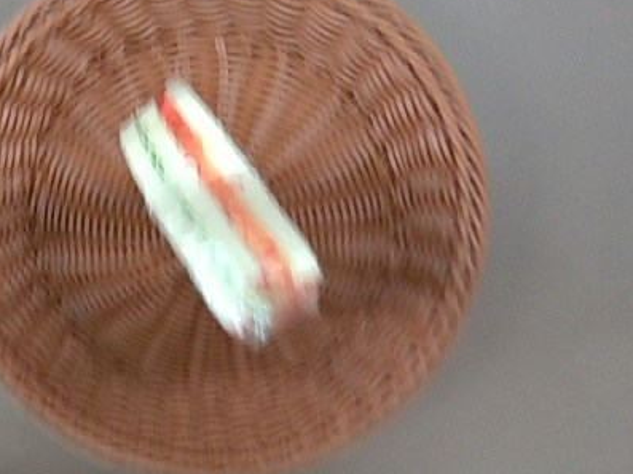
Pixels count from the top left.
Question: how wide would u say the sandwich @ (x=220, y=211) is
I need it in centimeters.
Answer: 5.3 centimeters.

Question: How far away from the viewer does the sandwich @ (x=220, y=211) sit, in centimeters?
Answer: 28.6 centimeters.

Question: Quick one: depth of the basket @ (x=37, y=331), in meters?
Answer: 0.371 meters.

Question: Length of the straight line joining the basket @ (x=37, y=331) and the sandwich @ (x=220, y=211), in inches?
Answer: 6.0 inches.

